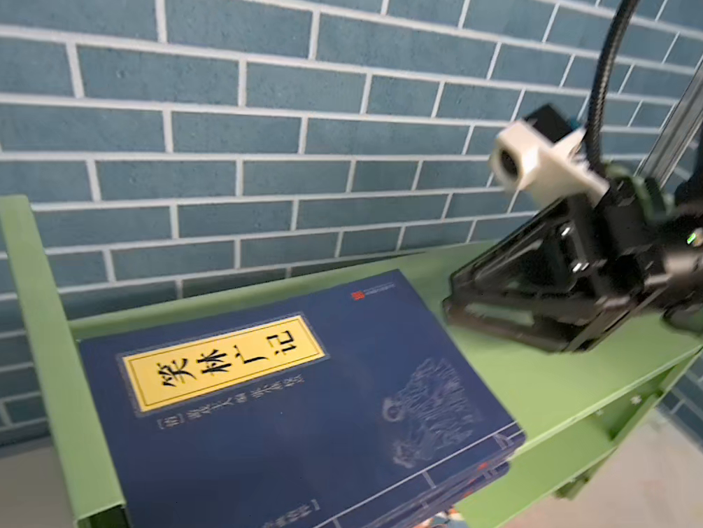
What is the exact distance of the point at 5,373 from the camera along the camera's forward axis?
48.3 centimetres

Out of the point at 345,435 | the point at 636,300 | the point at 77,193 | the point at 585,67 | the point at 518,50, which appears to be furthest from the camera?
the point at 585,67

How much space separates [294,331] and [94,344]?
0.308ft

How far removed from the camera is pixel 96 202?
44.2 cm

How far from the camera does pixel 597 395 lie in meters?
0.329

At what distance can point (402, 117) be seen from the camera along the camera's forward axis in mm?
543

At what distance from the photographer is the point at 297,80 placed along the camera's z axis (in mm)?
470

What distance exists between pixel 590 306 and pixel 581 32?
1.549 ft

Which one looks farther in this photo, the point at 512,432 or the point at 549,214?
the point at 549,214

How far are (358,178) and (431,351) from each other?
1.058 feet

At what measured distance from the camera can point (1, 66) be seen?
36.9cm

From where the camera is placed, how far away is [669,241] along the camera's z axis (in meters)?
0.248

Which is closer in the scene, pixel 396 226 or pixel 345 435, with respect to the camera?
pixel 345 435

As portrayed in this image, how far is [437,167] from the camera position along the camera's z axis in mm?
604

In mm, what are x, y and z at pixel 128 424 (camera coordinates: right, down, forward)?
(-94, 64, 198)

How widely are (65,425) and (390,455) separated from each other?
13.1 centimetres

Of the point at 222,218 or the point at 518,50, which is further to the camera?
the point at 518,50

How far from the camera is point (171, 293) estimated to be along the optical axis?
1.713ft

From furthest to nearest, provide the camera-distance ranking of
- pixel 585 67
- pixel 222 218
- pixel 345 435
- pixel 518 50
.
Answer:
pixel 585 67, pixel 518 50, pixel 222 218, pixel 345 435

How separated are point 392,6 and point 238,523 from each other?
1.433 feet

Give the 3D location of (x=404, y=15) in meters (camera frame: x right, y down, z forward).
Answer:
(0.052, -0.210, 0.484)

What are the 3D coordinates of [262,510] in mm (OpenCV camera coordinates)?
(-36, 95, 183)

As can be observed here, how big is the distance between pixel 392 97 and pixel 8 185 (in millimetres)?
348
